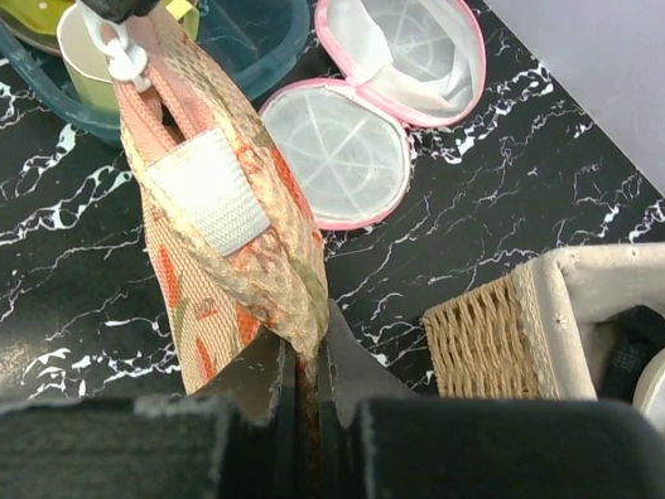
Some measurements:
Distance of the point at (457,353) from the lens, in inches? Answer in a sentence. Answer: Measured from the camera, the point at (457,353) is 16.0 inches away.
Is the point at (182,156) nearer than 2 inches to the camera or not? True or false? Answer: False.
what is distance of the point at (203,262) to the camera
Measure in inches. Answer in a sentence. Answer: The distance between the lens and the point at (203,262) is 3.8 inches.
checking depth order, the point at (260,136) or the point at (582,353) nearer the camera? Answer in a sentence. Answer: Looking at the point at (260,136) and the point at (582,353), what sits nearer the lens is the point at (260,136).
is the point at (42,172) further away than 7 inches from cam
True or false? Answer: True.
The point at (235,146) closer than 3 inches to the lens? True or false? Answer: False.
